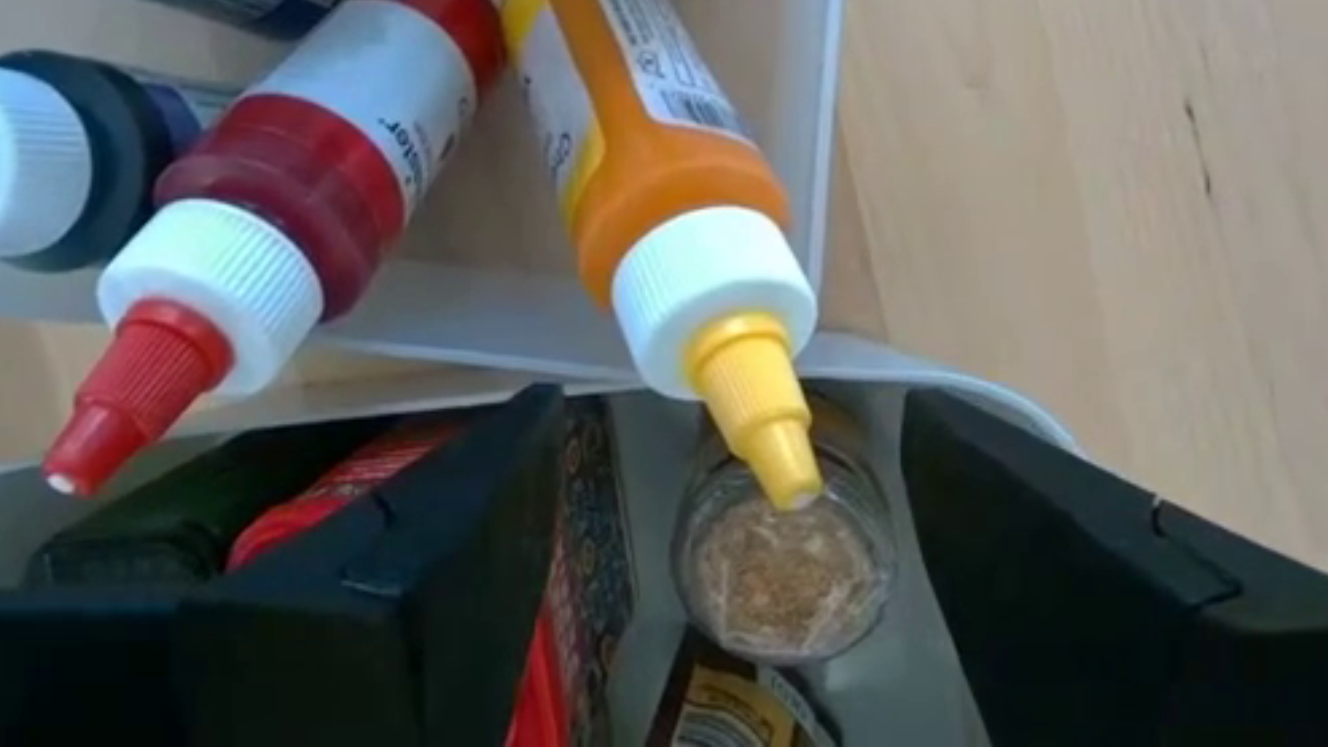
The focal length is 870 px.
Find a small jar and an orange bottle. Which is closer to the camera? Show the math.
Small jar: pixel (783, 573), depth ~ 14.4 cm
Orange bottle: pixel (676, 210), depth ~ 12.2 cm
Compare the depths: 12.2 < 14.4
Closer to the camera: orange bottle
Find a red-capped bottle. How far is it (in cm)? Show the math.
Position in the image: (294, 192)
Opposite edges: (186, 156), (343, 314)
Apparent span = sqrt((343 - 186)**2 + (314 - 156)**2) = 223 px
Actual span ~ 3.2 cm
Depth = focal length * actual span / apparent span = 870 * 3.2 / 223 = 12.5 cm
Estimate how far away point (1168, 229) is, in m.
0.190
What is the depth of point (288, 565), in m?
0.062
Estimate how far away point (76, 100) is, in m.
0.128
